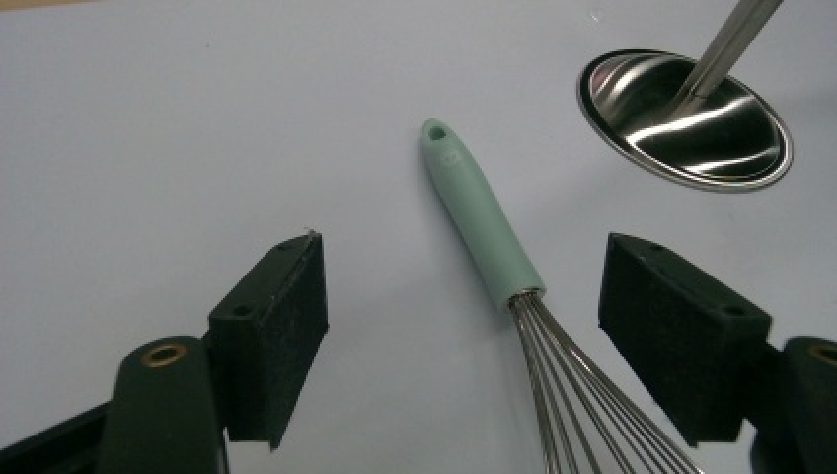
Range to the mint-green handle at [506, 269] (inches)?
7.1
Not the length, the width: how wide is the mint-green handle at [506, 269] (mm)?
23
